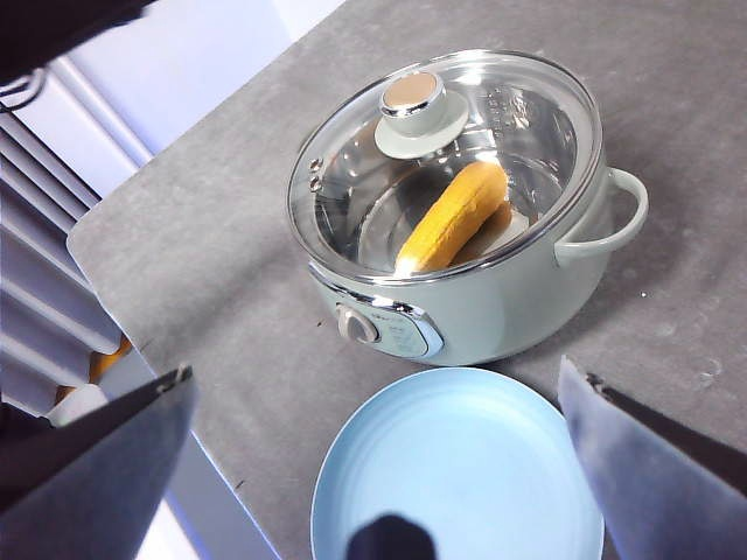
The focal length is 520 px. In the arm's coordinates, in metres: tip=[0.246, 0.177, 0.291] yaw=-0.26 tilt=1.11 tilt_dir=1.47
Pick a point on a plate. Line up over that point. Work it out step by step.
Plate: pixel (455, 467)
Where the gripper would land: below the picture
Error right in the picture ≈ -0.022 m
Error up in the picture ≈ 0.080 m
Picture right, in the arm's axes = (cos(yaw), sin(yaw)) = (cos(-0.26), sin(-0.26)) = (0.966, -0.257)
Picture up, in the arm's axes = (-sin(yaw), cos(yaw)) = (0.257, 0.966)
Move = error right * picture right + error up * picture up = -0.022 * (0.966, -0.257) + 0.080 * (0.257, 0.966) = (-0.001, 0.083) m
Target = tip + move = (0.246, 0.177) + (-0.001, 0.083) = (0.245, 0.260) m
Length of the move = sqrt((-0.001)^2 + 0.083^2) = 0.083 m
Lined up already (within 0.02 m)? 0.083 >= 0.02, so no
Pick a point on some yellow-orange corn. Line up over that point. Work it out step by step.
Yellow-orange corn: pixel (451, 217)
Where the gripper would land: below the picture
Error right in the picture ≈ 0.004 m
Error up in the picture ≈ 0.244 m
Picture right, in the arm's axes = (cos(yaw), sin(yaw)) = (cos(-0.26), sin(-0.26)) = (0.966, -0.257)
Picture up, in the arm's axes = (-sin(yaw), cos(yaw)) = (0.257, 0.966)
Move = error right * picture right + error up * picture up = 0.004 * (0.966, -0.257) + 0.244 * (0.257, 0.966) = (0.067, 0.235) m
Target = tip + move = (0.246, 0.177) + (0.067, 0.235) = (0.313, 0.412) m
Length of the move = sqrt(0.067^2 + 0.235^2) = 0.244 m
Lined up already (within 0.02 m)? 0.244 >= 0.02, so no
